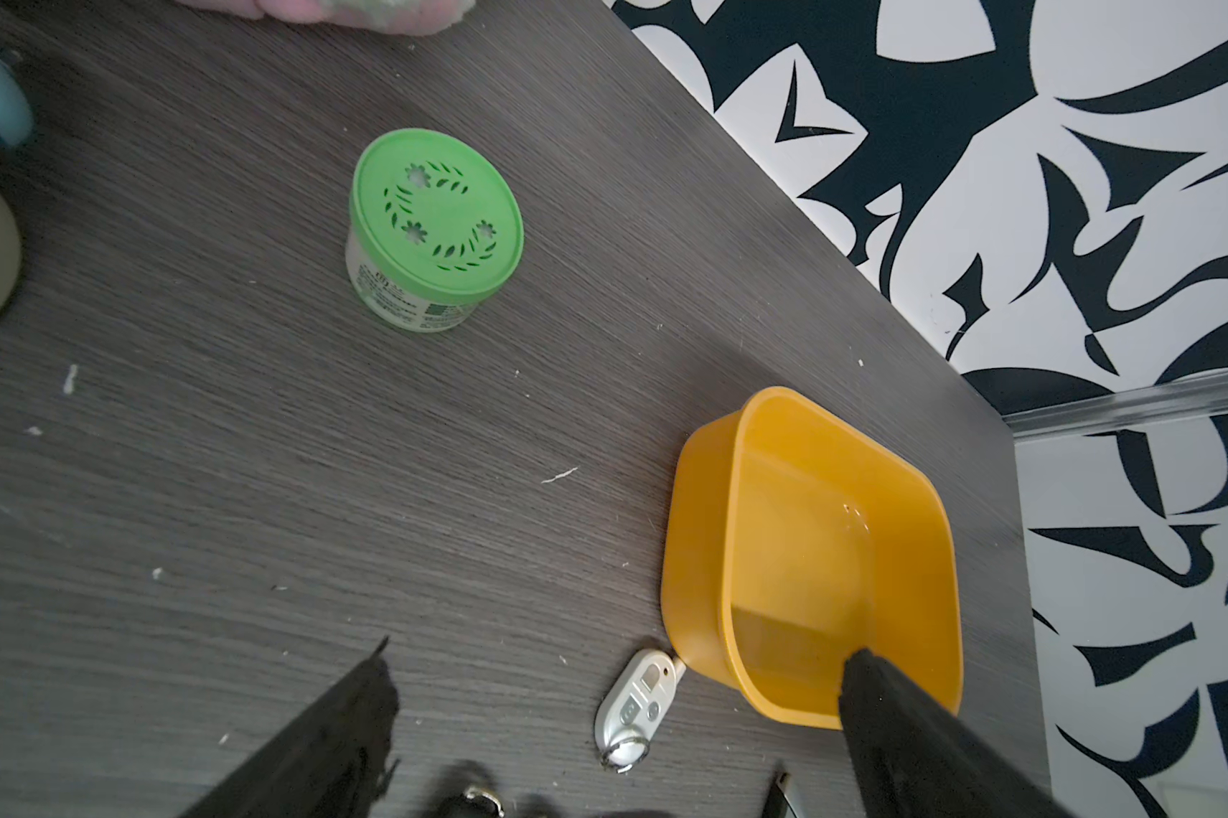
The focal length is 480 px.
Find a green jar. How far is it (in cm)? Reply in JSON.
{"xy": [436, 231], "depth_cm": 19.6}
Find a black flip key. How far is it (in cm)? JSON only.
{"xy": [460, 814], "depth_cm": 18.9}
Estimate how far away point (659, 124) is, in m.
0.38
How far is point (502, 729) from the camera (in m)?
0.22
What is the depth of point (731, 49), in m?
0.41
